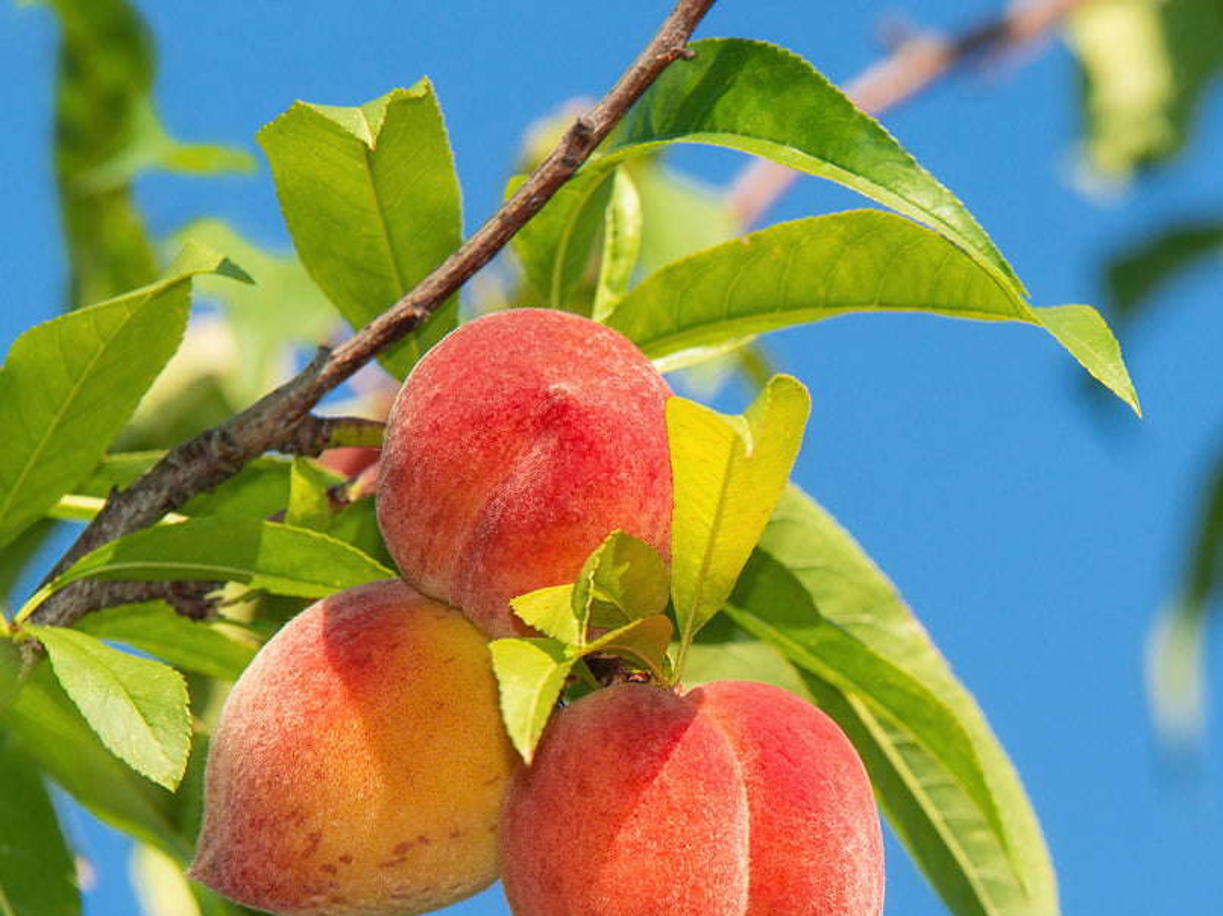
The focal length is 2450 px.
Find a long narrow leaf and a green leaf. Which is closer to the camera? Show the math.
Long narrow leaf: pixel (839, 287), depth ≈ 41.2 cm
Green leaf: pixel (927, 792), depth ≈ 46.6 cm
Depths: 41.2 < 46.6
Closer to the camera: long narrow leaf
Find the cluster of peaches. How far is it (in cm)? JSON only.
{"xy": [615, 783], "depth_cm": 37.3}
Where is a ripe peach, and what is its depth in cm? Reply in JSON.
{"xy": [698, 871], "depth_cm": 36.9}
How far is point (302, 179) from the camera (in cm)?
42.0
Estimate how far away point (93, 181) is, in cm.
60.3
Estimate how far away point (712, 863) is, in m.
0.370
